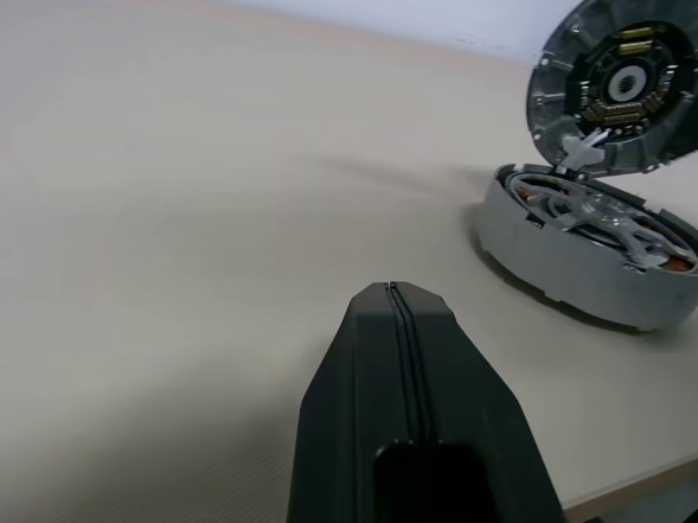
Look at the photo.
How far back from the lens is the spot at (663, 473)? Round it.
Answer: It's roughly 13cm from the lens.
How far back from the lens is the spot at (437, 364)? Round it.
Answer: It's roughly 7cm from the lens.
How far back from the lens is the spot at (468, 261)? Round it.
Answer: It's roughly 20cm from the lens.
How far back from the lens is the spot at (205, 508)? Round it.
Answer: It's roughly 9cm from the lens.
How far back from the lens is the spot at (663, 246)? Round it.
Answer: It's roughly 18cm from the lens.
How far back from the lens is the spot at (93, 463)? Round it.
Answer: It's roughly 10cm from the lens.
